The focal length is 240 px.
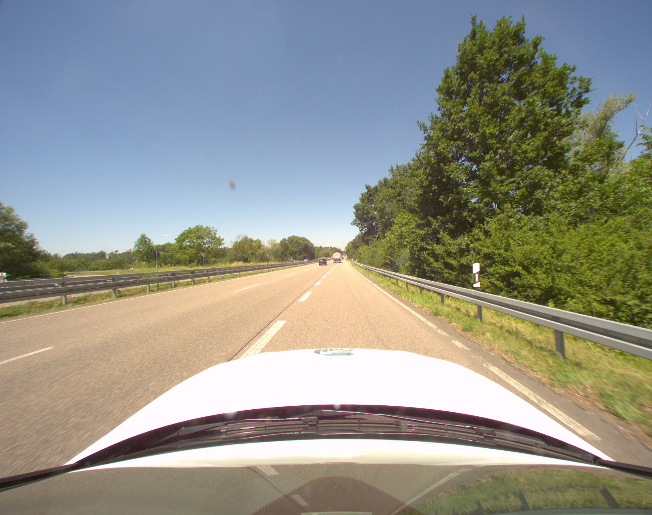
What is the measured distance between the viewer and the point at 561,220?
27.4 feet

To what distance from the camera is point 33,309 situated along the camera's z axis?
8600mm

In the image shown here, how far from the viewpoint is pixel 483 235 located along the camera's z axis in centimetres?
884

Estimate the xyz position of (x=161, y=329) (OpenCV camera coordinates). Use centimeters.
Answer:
(-386, 166, 557)

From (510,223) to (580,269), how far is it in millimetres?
2826

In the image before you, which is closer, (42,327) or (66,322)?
(42,327)

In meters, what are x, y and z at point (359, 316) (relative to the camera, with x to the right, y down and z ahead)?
(0.78, 1.60, 6.59)

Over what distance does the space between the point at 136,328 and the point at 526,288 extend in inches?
409

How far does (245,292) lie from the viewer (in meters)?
12.0

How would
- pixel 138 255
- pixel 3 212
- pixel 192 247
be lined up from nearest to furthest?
pixel 3 212
pixel 192 247
pixel 138 255

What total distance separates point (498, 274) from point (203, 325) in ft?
28.4

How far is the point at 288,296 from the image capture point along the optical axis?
1061cm

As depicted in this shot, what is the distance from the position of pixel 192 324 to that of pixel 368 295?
22.1 feet

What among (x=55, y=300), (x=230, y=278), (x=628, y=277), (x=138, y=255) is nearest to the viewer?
(x=628, y=277)

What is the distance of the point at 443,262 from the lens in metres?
10.3

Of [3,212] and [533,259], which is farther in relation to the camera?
[3,212]

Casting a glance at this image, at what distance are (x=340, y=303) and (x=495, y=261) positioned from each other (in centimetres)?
539

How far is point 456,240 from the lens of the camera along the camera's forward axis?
913 cm

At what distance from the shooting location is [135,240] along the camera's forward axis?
60.6 meters

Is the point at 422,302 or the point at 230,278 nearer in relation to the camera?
the point at 422,302

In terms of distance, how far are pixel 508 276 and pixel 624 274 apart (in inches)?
96.8

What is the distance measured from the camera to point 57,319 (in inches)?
268

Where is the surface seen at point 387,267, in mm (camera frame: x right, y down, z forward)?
(4738, 915, 20274)
